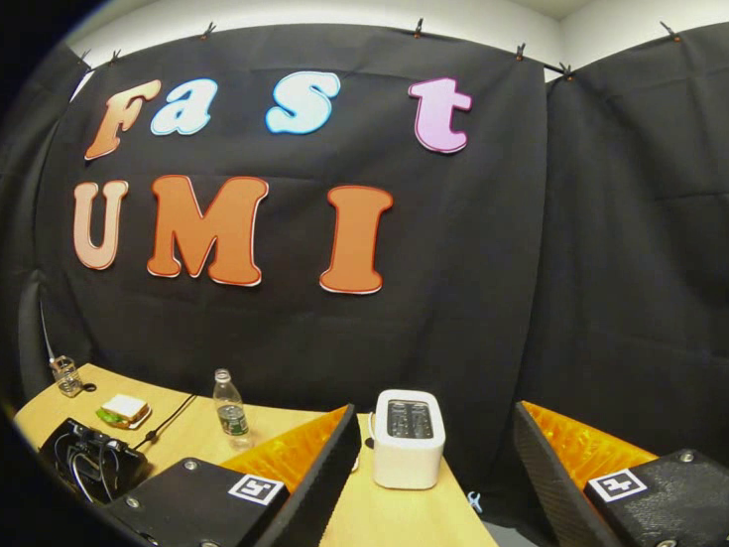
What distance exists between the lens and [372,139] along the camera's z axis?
74.5cm

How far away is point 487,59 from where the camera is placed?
2.442ft

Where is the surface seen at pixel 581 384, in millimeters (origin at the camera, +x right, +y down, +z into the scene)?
(518, 306, 623)

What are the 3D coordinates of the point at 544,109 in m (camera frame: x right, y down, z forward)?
(0.510, -0.583, 0.770)

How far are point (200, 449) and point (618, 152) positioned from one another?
1250 mm

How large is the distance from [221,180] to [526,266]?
837mm

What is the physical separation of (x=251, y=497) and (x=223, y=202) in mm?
786

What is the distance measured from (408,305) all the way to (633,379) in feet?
1.907

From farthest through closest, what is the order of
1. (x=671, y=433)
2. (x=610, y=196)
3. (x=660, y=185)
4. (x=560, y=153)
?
1. (x=560, y=153)
2. (x=610, y=196)
3. (x=660, y=185)
4. (x=671, y=433)

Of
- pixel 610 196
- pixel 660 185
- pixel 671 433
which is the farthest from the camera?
pixel 610 196

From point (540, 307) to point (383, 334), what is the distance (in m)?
0.449

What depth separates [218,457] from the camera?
1.678 ft

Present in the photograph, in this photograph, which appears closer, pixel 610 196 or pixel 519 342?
pixel 610 196

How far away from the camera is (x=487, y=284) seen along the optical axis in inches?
32.05

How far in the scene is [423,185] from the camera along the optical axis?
77.9cm

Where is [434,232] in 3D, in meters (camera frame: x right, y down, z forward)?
(0.174, -0.118, 0.799)

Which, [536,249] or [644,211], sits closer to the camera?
[644,211]

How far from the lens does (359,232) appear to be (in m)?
0.777

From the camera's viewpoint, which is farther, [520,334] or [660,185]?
[520,334]

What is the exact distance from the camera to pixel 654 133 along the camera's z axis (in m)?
0.472

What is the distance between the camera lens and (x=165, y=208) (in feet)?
2.356

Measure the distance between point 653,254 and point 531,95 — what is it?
65.1 centimetres

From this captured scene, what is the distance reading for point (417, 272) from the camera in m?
0.802
